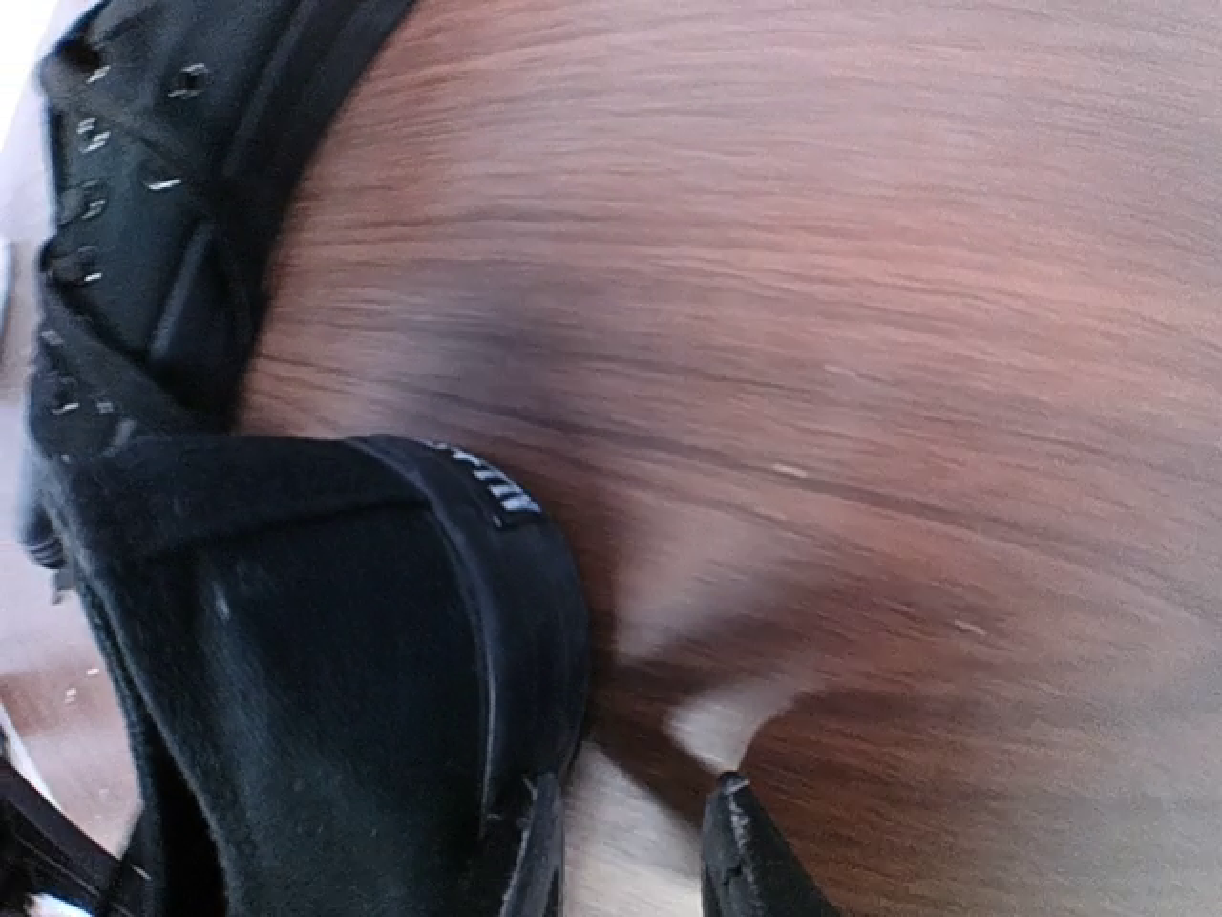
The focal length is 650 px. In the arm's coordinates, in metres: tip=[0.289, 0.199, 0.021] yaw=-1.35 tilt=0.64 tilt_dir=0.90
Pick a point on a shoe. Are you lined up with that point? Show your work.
Shoe: pixel (340, 629)
Going straight down, the gripper lands at: (660, 773)
Error right in the picture ~ -0.020 m
Error up in the picture ~ 0.033 m
Picture right, in the arm's axes = (cos(yaw), sin(yaw)) = (cos(-1.35), sin(-1.35)) = (0.219, -0.976)
Picture up, in the arm's axes = (-sin(yaw), cos(yaw)) = (0.976, 0.219)
Move = error right * picture right + error up * picture up = -0.020 * (0.219, -0.976) + 0.033 * (0.976, 0.219) = (0.028, 0.027) m
Goal = tip + move = (0.289, 0.199) + (0.028, 0.027) = (0.317, 0.226) m
Distance to move = sqrt(0.028**2 + 0.027**2) = 0.039 m
Lined up (within 0.02 m)? 0.039 >= 0.02, so no
